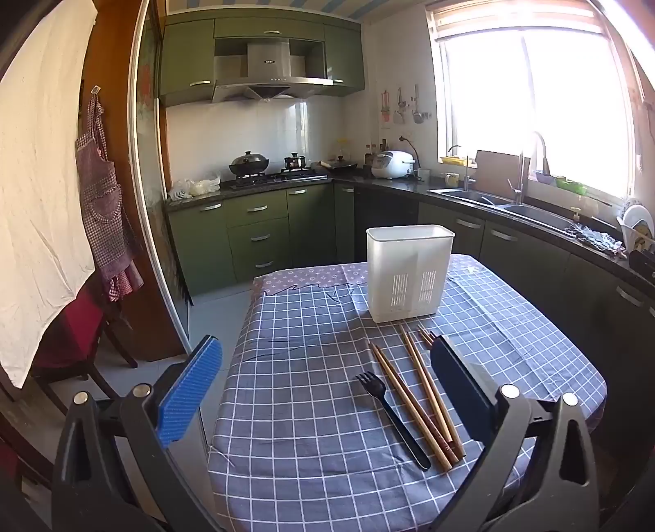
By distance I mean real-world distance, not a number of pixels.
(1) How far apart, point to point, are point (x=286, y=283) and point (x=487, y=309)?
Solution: 0.453 m or so.
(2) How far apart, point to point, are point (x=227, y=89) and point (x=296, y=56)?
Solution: 0.906 m or so.
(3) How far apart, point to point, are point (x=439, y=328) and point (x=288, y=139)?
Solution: 2.245 m or so.
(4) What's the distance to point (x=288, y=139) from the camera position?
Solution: Roughly 2.138 m.
